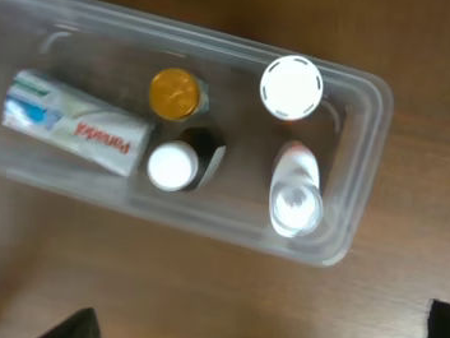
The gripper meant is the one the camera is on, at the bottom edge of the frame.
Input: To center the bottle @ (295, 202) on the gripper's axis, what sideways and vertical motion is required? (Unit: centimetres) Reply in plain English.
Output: The in-plane displacement from the gripper axis to the bottle @ (295, 202) amounts to 2.7 centimeters to the right and 4.0 centimeters down.
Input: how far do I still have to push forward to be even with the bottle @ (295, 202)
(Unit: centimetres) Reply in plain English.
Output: The bottle @ (295, 202) is 14.1 centimeters ahead.
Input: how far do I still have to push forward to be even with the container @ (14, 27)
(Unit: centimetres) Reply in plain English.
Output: The container @ (14, 27) is 33.6 centimeters ahead.
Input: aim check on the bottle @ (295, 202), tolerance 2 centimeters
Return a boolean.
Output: false
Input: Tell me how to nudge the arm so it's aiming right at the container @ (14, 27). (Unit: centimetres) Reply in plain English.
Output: Move 22.1 centimeters to the left and 4.2 centimeters up to align with the container @ (14, 27).
